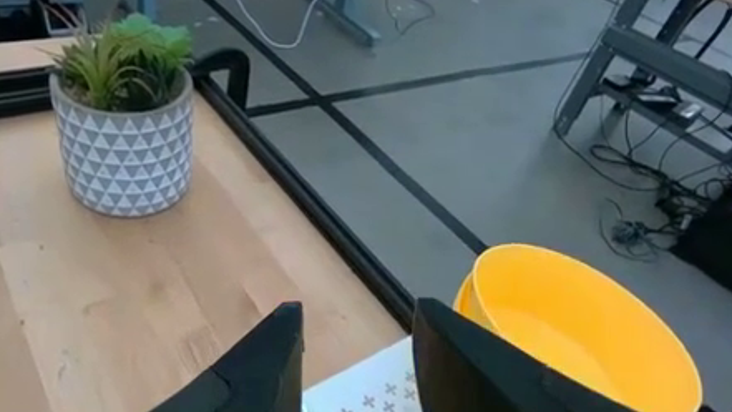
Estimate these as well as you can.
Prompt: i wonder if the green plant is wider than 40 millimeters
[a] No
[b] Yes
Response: b

